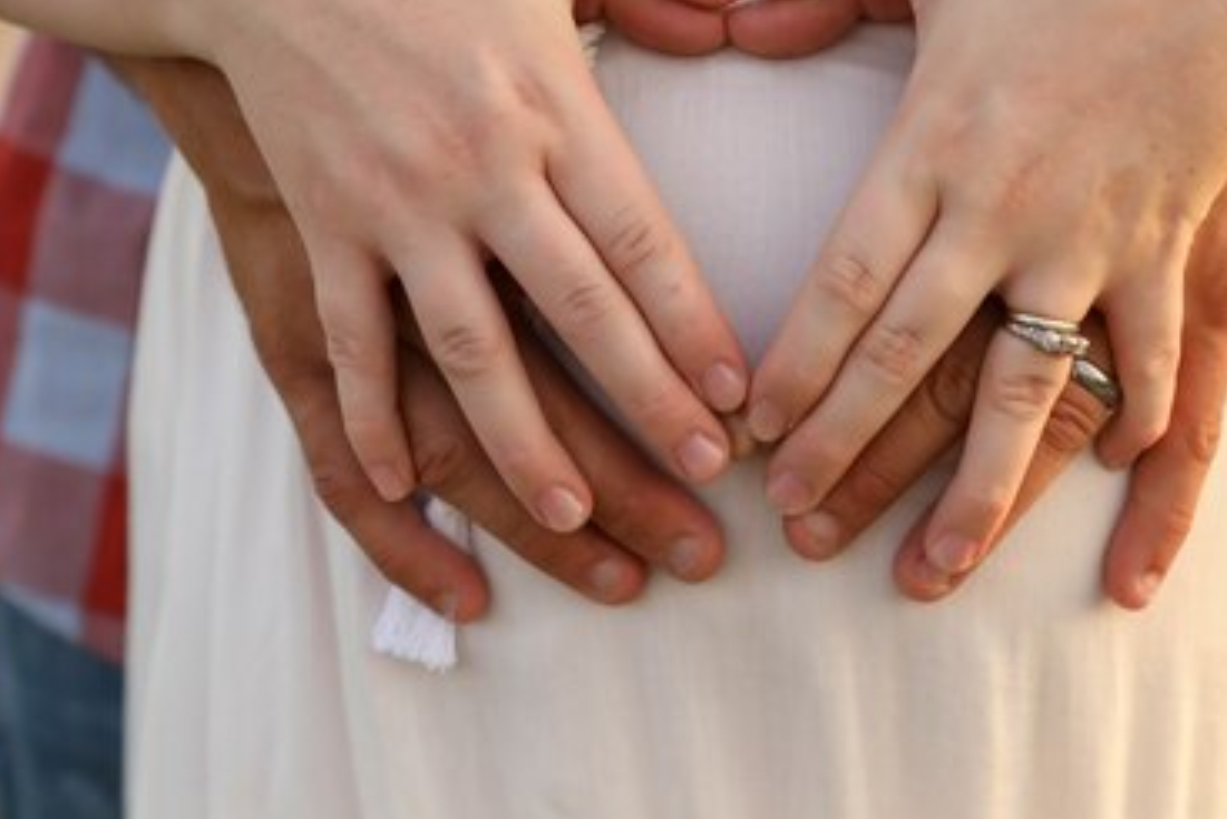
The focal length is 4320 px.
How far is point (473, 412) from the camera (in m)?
1.11
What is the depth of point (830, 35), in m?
1.13
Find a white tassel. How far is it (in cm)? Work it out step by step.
Pixel: (416, 616)
Edge pixels: (409, 663), (446, 503)
Apparent span = sqrt((446 - 409)^2 + (663 - 503)^2) = 164 px
Real span: about 4.4 cm
Depth = focal length * real span / apparent span = 4320 * 4.4 / 164 = 115.9 cm
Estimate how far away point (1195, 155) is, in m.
1.09
